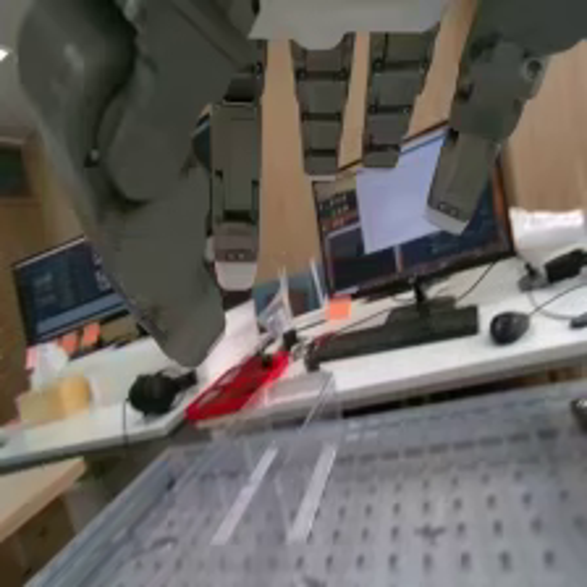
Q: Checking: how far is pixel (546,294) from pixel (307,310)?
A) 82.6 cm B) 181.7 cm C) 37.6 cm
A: B) 181.7 cm
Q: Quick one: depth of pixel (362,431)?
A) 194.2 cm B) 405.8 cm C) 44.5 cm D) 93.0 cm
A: C) 44.5 cm
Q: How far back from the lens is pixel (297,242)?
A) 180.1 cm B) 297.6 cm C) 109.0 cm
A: B) 297.6 cm
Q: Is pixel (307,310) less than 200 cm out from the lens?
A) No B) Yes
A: A) No
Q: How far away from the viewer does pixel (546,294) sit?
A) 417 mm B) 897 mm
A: B) 897 mm
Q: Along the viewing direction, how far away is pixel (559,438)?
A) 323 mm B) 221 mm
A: A) 323 mm
